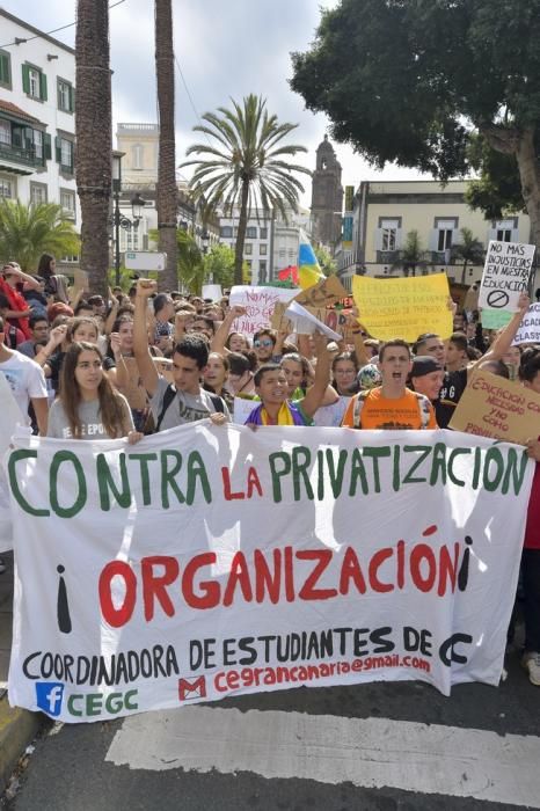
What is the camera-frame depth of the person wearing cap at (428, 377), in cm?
406.6
